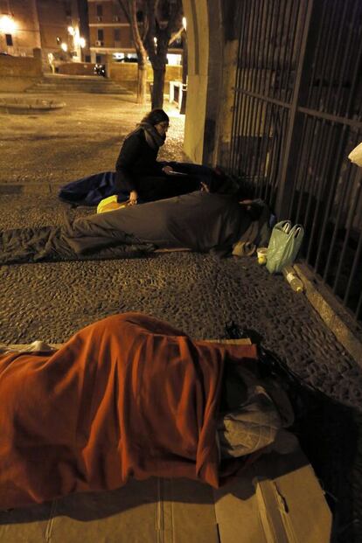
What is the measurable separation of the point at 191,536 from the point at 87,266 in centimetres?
243

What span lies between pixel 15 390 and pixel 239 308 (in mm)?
1906

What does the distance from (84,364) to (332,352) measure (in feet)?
5.77

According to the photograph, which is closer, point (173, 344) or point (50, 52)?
point (173, 344)

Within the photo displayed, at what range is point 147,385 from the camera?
1.36 m

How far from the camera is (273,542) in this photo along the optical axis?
55.7 inches

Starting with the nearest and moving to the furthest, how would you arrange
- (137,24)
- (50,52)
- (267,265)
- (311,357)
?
1. (311,357)
2. (267,265)
3. (137,24)
4. (50,52)

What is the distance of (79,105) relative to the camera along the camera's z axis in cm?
1535

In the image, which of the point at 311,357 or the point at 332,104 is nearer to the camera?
the point at 311,357

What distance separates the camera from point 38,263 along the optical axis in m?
3.51

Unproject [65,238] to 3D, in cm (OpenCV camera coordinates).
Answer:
(-108, -31, 368)

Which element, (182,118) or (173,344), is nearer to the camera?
(173,344)

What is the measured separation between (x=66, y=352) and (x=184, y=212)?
243 cm

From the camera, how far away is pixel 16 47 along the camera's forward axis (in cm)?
4081

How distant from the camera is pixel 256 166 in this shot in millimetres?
4660

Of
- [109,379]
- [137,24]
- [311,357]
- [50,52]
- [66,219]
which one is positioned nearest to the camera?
[109,379]

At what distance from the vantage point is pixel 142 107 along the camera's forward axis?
1550cm

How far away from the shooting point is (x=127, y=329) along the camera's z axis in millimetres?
1477

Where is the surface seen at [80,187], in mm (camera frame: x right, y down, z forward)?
(-1270, -1064, 5016)

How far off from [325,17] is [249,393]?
2940 mm

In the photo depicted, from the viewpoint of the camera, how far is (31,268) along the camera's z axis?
3.42 metres

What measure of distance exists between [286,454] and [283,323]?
3.93 ft

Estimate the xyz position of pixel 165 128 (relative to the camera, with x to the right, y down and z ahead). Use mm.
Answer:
(-165, -1539, 4270)
